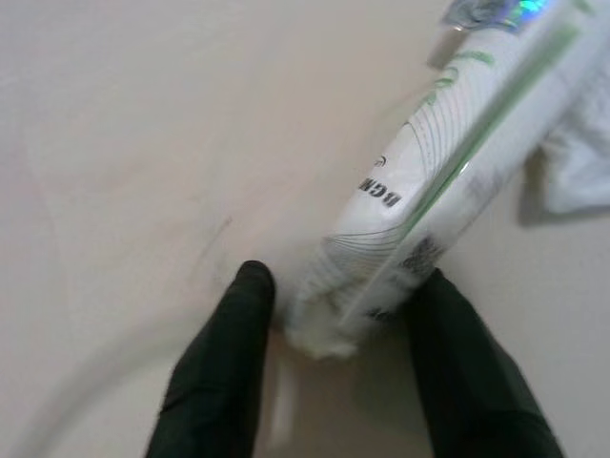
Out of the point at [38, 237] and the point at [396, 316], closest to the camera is the point at [396, 316].
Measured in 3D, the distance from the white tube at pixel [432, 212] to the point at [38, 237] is 13 centimeters.
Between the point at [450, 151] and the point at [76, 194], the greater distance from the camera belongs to the point at [76, 194].
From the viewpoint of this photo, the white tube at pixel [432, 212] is 8 centimeters away.
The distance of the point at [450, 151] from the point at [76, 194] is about 12 centimeters.
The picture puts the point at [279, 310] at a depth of 10 centimeters.
